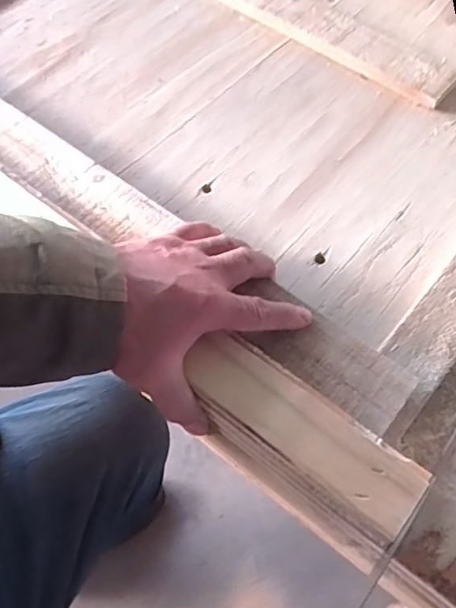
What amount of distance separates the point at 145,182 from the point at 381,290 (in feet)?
0.786

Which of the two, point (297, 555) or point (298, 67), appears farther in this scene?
point (297, 555)

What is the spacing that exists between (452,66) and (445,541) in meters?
0.526

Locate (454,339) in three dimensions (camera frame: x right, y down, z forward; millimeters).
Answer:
(180, 28, 430)

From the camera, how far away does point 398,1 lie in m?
0.715

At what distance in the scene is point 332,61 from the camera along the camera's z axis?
0.635 metres

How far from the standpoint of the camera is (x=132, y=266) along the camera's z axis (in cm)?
36.0

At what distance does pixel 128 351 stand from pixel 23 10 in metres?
0.509

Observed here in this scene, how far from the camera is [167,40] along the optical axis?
2.096 feet

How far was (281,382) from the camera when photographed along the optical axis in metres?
0.373

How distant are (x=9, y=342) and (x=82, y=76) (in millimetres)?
385

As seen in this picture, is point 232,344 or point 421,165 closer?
point 232,344

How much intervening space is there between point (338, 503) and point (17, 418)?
31.9 centimetres

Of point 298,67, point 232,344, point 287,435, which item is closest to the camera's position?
point 287,435

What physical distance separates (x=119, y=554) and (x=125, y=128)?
0.688 metres

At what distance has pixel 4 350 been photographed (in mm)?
328

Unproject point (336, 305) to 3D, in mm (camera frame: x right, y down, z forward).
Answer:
(92, 2, 462)

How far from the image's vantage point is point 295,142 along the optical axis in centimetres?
56.5

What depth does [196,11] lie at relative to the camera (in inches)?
26.86

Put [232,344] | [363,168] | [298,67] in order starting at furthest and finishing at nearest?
[298,67] > [363,168] > [232,344]

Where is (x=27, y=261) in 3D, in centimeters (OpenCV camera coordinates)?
(-11.5, -2.4, 31.7)

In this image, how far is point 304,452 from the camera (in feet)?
1.127

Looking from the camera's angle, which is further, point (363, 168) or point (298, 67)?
point (298, 67)
